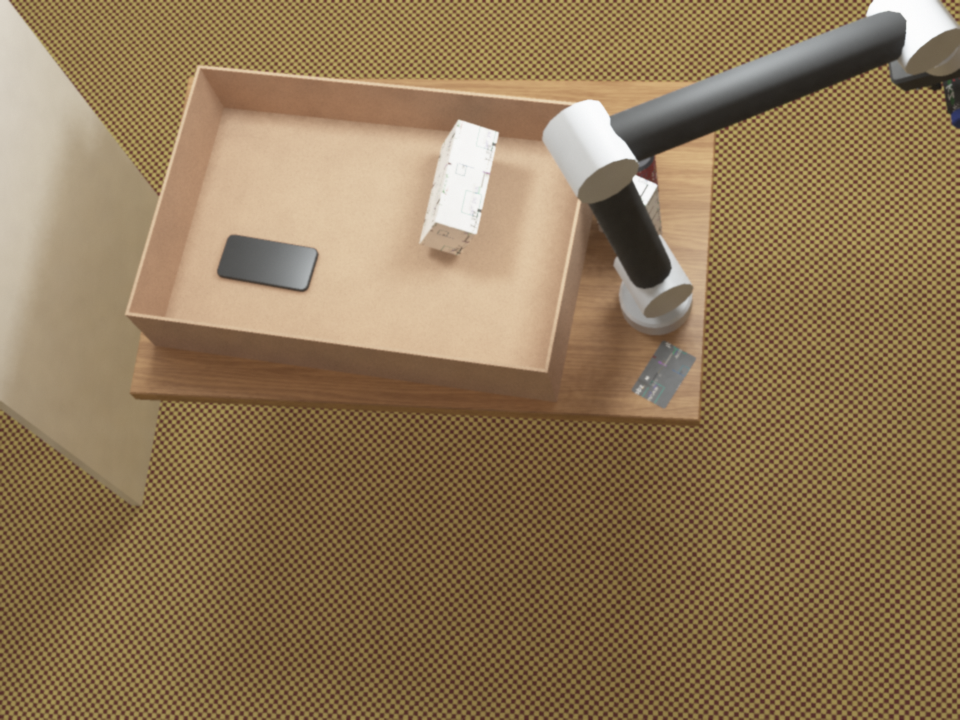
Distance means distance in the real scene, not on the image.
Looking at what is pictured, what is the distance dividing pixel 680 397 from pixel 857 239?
870 mm

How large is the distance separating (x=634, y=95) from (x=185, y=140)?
0.66 m

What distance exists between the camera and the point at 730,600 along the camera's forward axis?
8.675 feet

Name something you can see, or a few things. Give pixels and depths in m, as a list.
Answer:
- box [459, 188]: 2.172 m

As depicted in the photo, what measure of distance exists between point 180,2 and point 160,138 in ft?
1.05

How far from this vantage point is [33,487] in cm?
291.7

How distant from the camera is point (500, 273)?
2.23 m

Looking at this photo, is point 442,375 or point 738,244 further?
point 738,244

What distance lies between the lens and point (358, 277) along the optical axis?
2.26 m

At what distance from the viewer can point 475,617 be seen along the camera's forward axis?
270.1 cm

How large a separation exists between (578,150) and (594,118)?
0.04 metres

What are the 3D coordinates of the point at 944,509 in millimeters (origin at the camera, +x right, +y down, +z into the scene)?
(788, 254, 2643)

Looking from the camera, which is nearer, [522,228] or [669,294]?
[669,294]

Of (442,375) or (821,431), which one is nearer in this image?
(442,375)

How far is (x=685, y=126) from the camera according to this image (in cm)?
171.4

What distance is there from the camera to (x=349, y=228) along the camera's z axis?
2.29 meters

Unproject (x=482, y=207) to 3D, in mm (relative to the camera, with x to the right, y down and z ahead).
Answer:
(4, -222, 2269)

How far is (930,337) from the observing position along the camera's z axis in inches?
108.39
